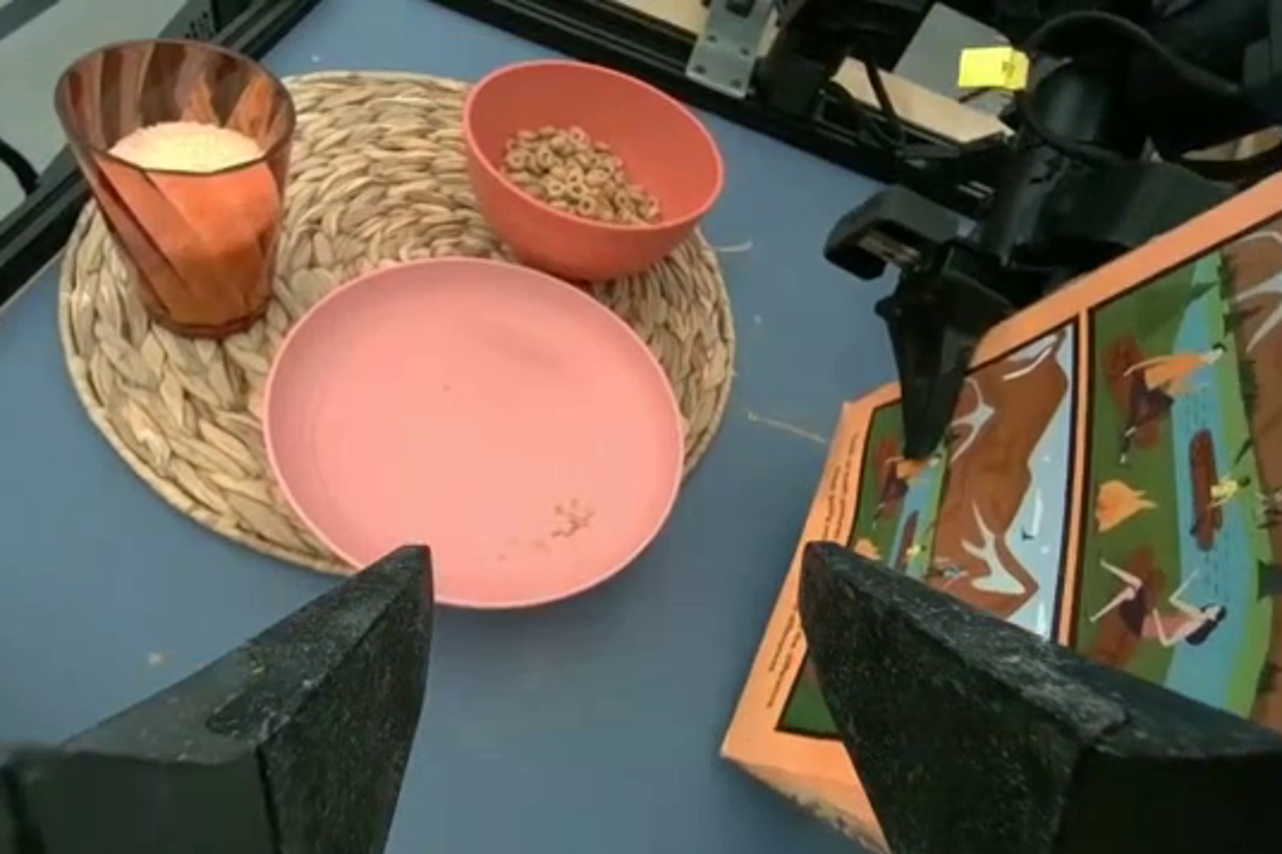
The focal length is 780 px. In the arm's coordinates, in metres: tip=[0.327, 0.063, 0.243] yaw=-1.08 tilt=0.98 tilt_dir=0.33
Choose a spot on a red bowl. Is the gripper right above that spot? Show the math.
Red bowl: pixel (591, 168)
Going straight down, the gripper lands at: (448, 837)
Gap right in the picture: about 0.050 m
Gap up in the picture: about 0.360 m
Picture right, in the arm's axes = (cos(yaw), sin(yaw)) = (cos(-1.08), sin(-1.08)) = (0.471, -0.882)
Picture up, in the arm's axes = (-sin(yaw), cos(yaw)) = (0.882, 0.471)
Move = gap right * picture right + gap up * picture up = 0.050 * (0.471, -0.882) + 0.360 * (0.882, 0.471) = (0.341, 0.125) m
New position = tip + move = (0.327, 0.063) + (0.341, 0.125) = (0.668, 0.188) m
Length of the move = sqrt(0.341^2 + 0.125^2) = 0.363 m
Lined up (within 0.02 m)? 0.363 >= 0.02, so no
